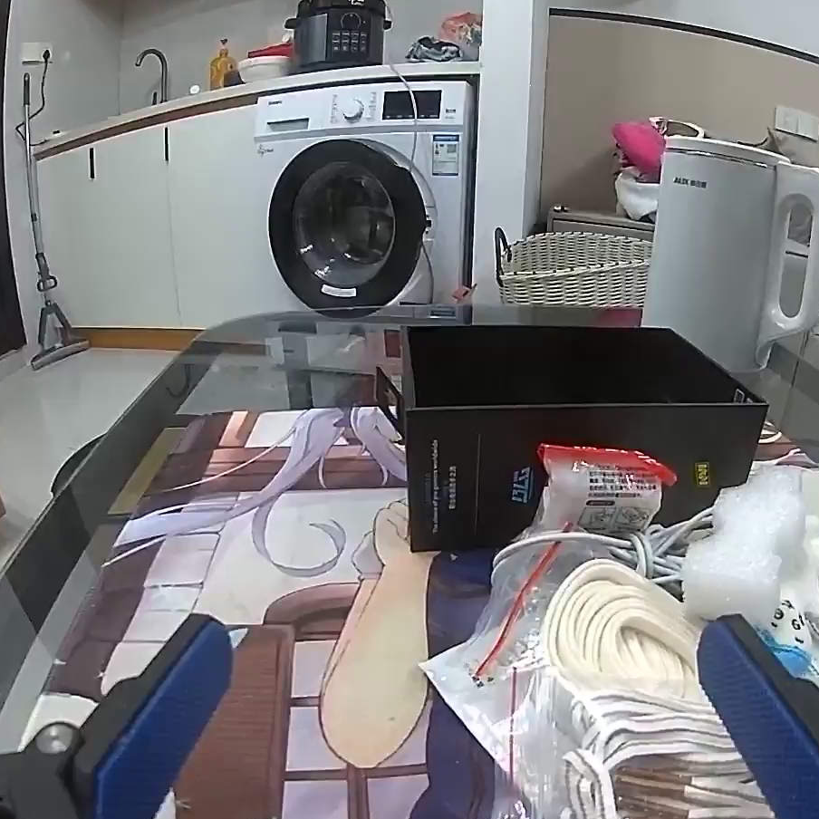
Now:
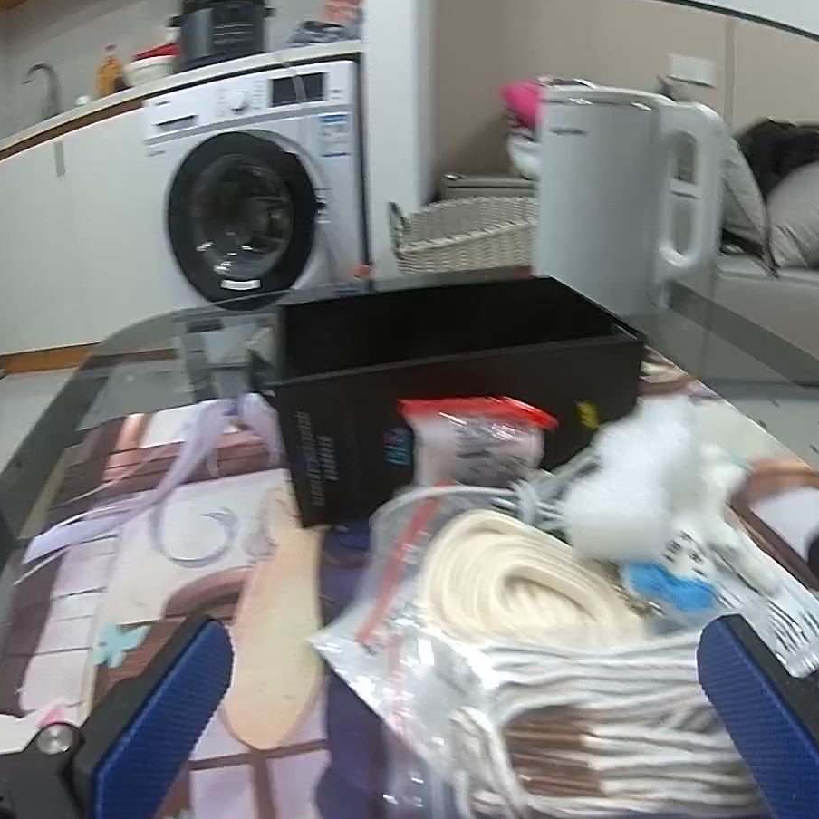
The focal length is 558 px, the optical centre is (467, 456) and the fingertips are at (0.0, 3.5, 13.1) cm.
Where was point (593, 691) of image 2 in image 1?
[696, 744]
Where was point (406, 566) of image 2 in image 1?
[527, 605]
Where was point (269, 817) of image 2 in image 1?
out of view
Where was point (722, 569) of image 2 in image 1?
[815, 639]
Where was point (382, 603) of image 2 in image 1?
[501, 640]
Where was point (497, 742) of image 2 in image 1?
[607, 785]
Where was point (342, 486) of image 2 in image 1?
[460, 516]
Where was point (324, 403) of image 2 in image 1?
[452, 434]
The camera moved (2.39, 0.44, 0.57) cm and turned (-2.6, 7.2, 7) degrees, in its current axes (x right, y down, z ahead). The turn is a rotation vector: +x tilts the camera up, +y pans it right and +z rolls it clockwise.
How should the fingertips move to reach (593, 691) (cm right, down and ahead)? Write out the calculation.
In image 1: (696, 744)
Lens distortion: too large to triangulate
Depth by eye ≈ 14.5 cm
Right of the camera ≈ 3.6 cm
Down from the camera ≈ 6.7 cm
From the fingertips = (right, down, depth) - fingertips = (3.6, 6.7, 14.5) - (0.0, 3.5, 13.1) = (3.6, 3.2, 1.4) cm
Between the fingers? no
